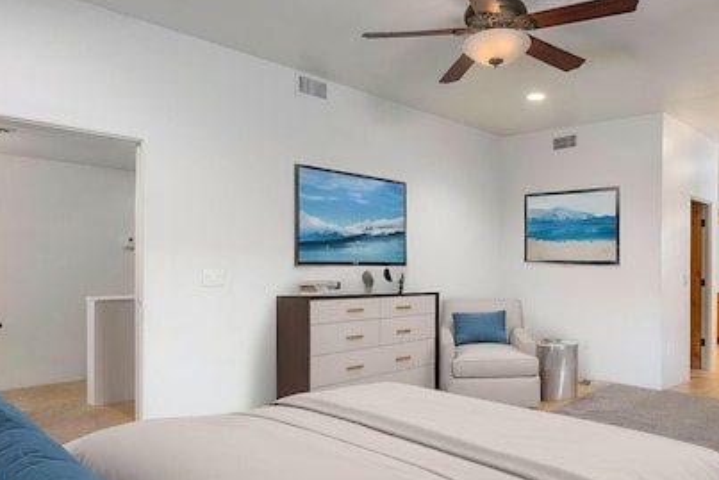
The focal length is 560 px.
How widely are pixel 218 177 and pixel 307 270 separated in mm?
1011

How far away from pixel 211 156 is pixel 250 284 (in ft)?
3.07

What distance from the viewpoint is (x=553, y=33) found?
3.57 metres

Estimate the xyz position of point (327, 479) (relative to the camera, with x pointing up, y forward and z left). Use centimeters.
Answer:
(-55, 124, 7)

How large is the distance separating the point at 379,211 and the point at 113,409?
2825mm

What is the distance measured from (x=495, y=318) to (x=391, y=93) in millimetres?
2227

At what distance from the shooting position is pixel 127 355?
5125mm

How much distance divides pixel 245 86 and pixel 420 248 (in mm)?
2244

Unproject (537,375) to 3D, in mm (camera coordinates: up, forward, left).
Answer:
(-1137, 4487, -1495)

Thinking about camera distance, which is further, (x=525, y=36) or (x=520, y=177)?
(x=520, y=177)

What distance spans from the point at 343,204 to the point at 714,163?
4.60m

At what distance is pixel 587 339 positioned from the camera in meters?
5.58

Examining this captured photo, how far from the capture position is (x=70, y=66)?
334 centimetres

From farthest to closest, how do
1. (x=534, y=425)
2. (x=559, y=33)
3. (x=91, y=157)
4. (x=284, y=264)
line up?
(x=91, y=157) → (x=284, y=264) → (x=559, y=33) → (x=534, y=425)

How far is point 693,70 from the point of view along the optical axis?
4.11 m

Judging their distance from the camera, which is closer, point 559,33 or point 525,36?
point 525,36

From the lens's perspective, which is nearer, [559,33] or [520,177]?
[559,33]

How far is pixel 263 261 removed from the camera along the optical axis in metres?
4.17

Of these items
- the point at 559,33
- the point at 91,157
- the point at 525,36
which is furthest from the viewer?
the point at 91,157

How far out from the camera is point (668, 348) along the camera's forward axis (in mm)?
5188

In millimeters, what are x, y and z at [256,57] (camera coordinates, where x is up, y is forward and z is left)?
(1305, 4178, 738)

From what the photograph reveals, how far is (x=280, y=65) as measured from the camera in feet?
14.2

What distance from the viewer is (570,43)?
3730 millimetres
